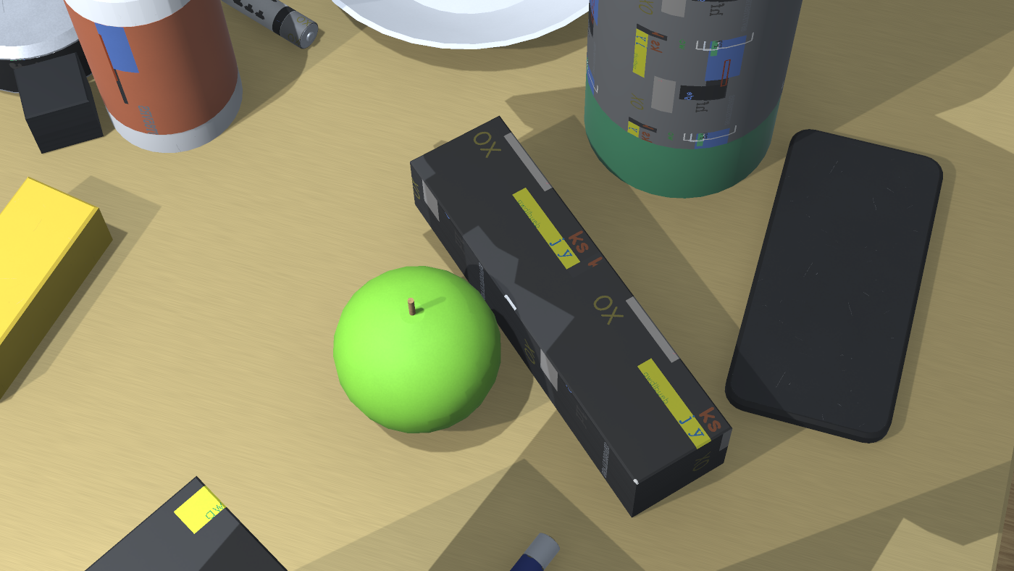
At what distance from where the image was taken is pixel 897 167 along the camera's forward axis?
2.434 ft

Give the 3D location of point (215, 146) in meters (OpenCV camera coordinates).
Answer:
(-0.135, -0.065, 0.763)

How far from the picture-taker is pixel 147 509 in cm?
67.7

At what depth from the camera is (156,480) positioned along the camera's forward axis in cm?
68.3

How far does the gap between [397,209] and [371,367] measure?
119 millimetres

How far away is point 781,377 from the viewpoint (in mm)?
692

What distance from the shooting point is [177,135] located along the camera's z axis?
75.0cm

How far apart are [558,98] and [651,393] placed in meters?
0.18

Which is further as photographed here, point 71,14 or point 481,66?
point 481,66

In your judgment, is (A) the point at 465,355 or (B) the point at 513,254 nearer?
(A) the point at 465,355

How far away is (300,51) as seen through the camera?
0.79 m

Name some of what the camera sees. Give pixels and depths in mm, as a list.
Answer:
- phone (836, 287): 713 mm
- block (58, 103): 740 mm

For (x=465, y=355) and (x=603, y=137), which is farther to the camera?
(x=603, y=137)

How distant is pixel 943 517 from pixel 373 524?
232mm

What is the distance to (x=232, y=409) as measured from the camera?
69.8 centimetres

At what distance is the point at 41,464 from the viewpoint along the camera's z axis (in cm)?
68.7

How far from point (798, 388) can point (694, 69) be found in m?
0.14

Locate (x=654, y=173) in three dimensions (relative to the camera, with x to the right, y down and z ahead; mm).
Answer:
(65, -50, 732)
